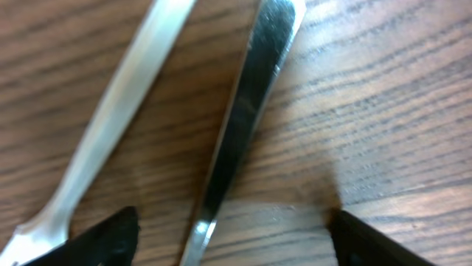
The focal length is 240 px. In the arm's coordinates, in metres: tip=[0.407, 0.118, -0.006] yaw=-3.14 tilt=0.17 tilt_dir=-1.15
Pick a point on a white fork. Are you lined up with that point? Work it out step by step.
White fork: pixel (40, 235)
Spot straight below the gripper: (234, 213)
Gap right in the image ≈ -0.083 m
Gap up in the image ≈ -0.012 m
Image right, in the arm's axes = (cos(yaw), sin(yaw)) = (cos(-3.14), sin(-3.14)) = (-1.000, -0.002)
Image up, in the arm's axes = (-sin(yaw), cos(yaw)) = (0.002, -1.000)
Move = gap right × image right + gap up × image up = -0.083 × (-1.000, -0.002) + (-0.012) × (0.002, -1.000) = (0.083, 0.012) m
New position = tip + move = (0.407, 0.118) + (0.083, 0.012) = (0.490, 0.130) m
Distance to move = √(0.083² + 0.012²) = 0.084 m
Lined up (within 0.02 m)? 0.084 ≥ 0.02, so no
